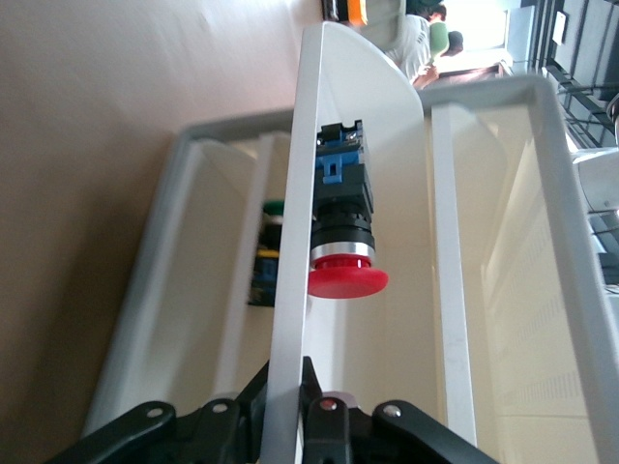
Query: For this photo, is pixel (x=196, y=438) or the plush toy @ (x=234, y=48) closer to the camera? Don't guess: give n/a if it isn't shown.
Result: n/a
Query: Find a button. Give the pixel, then the depth in m. Don't guess: give n/a if it isn't shown.
Result: (x=343, y=242), 0.173 m
